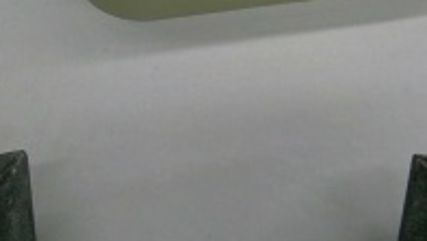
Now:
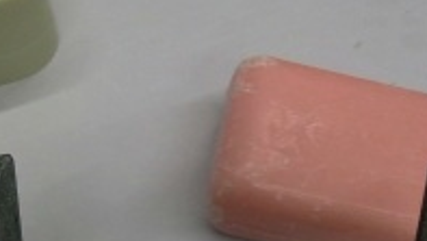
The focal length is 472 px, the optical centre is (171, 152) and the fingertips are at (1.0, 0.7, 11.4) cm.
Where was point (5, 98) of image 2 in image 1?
[415, 4]
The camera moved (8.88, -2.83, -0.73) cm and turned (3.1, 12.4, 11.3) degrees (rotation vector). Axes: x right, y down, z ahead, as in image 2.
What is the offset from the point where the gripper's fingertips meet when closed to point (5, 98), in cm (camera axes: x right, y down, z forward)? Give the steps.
In image 1: (415, 4)
Lens distortion: small
Without the rotation = (415, 4) rotated by (-3.1, -12.4, -11.3) degrees = (267, 10)
Parallax in x = 267 - 5 = 262 px
Pixels from centre = 267 - 171 = 96 px
Depth = (focal length * move right - pixels from centre * move ahead) / parallax = (472 * 8.88 - 96 * (-0.73)) / 262 = (4191.36 - (-70.08)) / 262 = 4261.44 / 262 = 16.3 cm
Right of the camera = (x - centre x) * depth / focal length = (5 - 171) * 16.3 / 472 = -5.7 cm
Down from the camera = (y - centre y) * depth / focal length = (98 - 152) * 16.3 / 472 = -1.9 cm
Offset = (right, down, depth) - fingertips = (-5.7, -1.9, 16.3) - (1.0, 0.7, 11.4) = (-6.7, -2.6, 4.9) cm
Between the fingers? no
